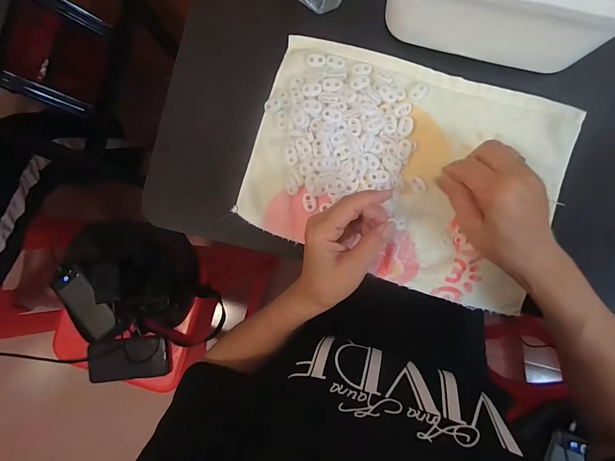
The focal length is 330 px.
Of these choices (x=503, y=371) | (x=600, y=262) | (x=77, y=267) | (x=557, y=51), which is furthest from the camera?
(x=503, y=371)

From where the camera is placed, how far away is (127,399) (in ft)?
3.751

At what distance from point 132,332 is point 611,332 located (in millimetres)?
732

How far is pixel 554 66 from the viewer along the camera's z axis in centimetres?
35.9

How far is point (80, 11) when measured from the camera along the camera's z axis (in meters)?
0.633

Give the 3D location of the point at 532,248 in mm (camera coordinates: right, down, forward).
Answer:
(193, 16, 284)

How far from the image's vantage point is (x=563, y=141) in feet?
1.172

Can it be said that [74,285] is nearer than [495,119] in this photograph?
No

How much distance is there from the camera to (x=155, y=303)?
67.1 centimetres

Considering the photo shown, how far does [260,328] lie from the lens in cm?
38.1

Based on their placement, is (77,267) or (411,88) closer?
(411,88)

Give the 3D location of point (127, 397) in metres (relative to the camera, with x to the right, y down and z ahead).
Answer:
(-0.623, 0.578, 1.142)

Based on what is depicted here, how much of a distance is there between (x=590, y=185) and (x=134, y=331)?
2.711 ft

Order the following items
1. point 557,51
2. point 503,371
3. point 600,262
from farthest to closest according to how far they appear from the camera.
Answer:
point 503,371 → point 600,262 → point 557,51

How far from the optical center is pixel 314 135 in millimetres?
368

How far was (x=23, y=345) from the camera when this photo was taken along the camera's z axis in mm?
991

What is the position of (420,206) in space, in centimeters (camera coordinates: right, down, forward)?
(12.6, -2.7, 36.6)

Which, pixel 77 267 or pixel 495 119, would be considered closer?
pixel 495 119

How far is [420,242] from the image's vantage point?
367mm

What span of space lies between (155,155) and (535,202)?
40.0 cm

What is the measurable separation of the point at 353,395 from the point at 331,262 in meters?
0.118

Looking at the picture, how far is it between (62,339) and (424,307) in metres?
0.773

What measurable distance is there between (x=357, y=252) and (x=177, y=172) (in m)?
0.256
